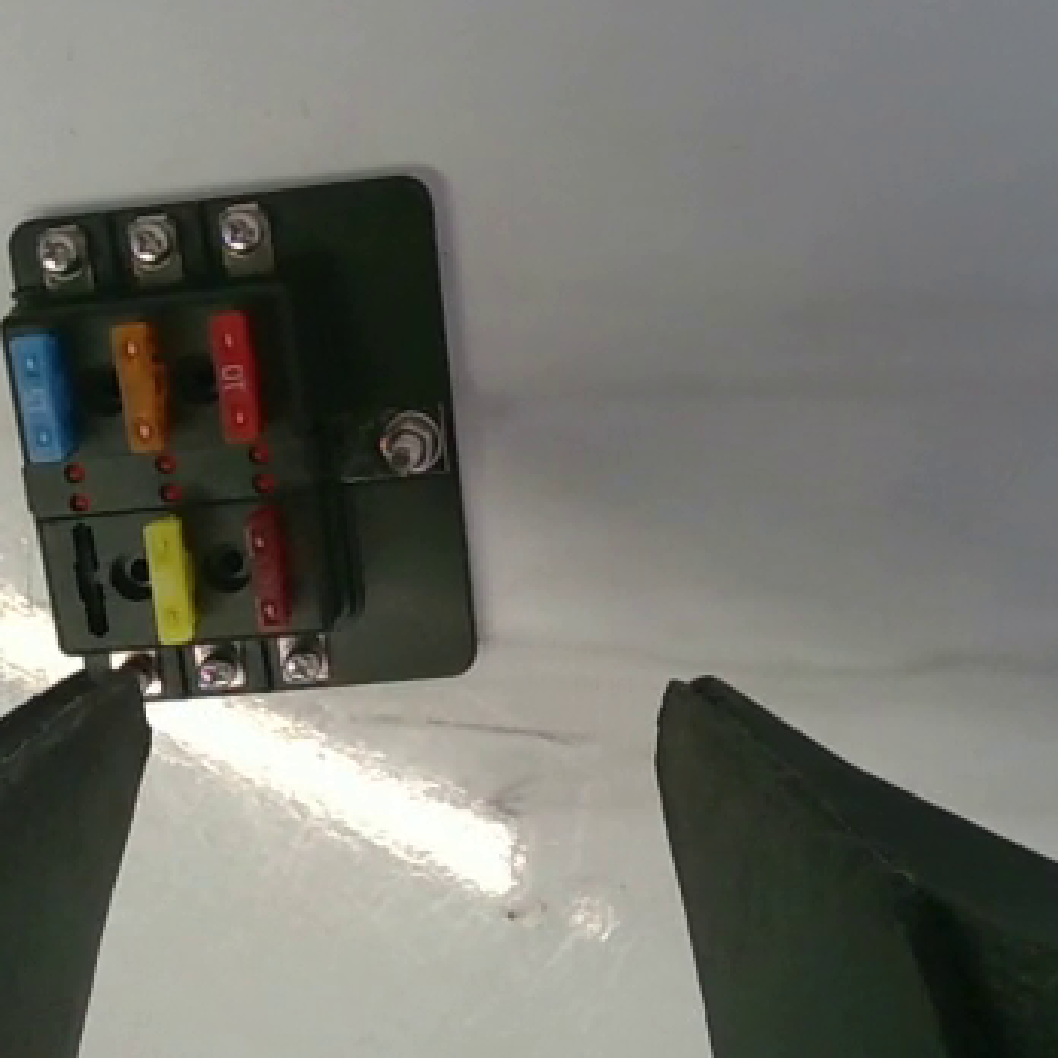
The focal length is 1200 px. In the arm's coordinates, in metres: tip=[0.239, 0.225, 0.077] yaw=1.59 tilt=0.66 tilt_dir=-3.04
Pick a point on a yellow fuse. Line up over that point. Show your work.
Yellow fuse: pixel (174, 579)
Where the gripper would land: (412, 586)
Error right in the picture ≈ -0.034 m
Error up in the picture ≈ 0.007 m
Picture right, in the arm's axes = (cos(yaw), sin(yaw)) = (cos(1.59), sin(1.59)) = (-0.019, 1.000)
Picture up, in the arm's axes = (-sin(yaw), cos(yaw)) = (-1.000, -0.019)
Move = error right × picture right + error up × picture up = -0.034 × (-0.019, 1.000) + 0.007 × (-1.000, -0.019) = (-0.006, -0.034) m
New position = tip + move = (0.239, 0.225) + (-0.006, -0.034) = (0.233, 0.191) m
Length of the move = √((-0.006)² + (-0.034)²) = 0.035 m
Lined up before moving (within 0.02 m)? 0.035 ≥ 0.02, so no
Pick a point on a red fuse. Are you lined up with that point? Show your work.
Red fuse: pixel (235, 357)
Where the gripper would land: (412, 586)
Error right in the picture ≈ -0.023 m
Error up in the picture ≈ 0.040 m
Picture right, in the arm's axes = (cos(yaw), sin(yaw)) = (cos(1.59), sin(1.59)) = (-0.019, 1.000)
Picture up, in the arm's axes = (-sin(yaw), cos(yaw)) = (-1.000, -0.019)
Move = error right × picture right + error up × picture up = -0.023 × (-0.019, 1.000) + 0.040 × (-1.000, -0.019) = (-0.040, -0.024) m
New position = tip + move = (0.239, 0.225) + (-0.040, -0.024) = (0.199, 0.201) m
Length of the move = √((-0.040)² + (-0.024)²) = 0.047 m
Lined up (within 0.02 m)? 0.047 ≥ 0.02, so no
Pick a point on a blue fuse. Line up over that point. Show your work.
Blue fuse: pixel (38, 366)
Where the gripper would land: (412, 586)
Error right in the picture ≈ -0.053 m
Error up in the picture ≈ 0.039 m
Picture right, in the arm's axes = (cos(yaw), sin(yaw)) = (cos(1.59), sin(1.59)) = (-0.019, 1.000)
Picture up, in the arm's axes = (-sin(yaw), cos(yaw)) = (-1.000, -0.019)
Move = error right × picture right + error up × picture up = -0.053 × (-0.019, 1.000) + 0.039 × (-1.000, -0.019) = (-0.038, -0.054) m
New position = tip + move = (0.239, 0.225) + (-0.038, -0.054) = (0.201, 0.171) m
Length of the move = √((-0.038)² + (-0.054)²) = 0.066 m
Lined up before moving (within 0.02 m)? 0.066 ≥ 0.02, so no
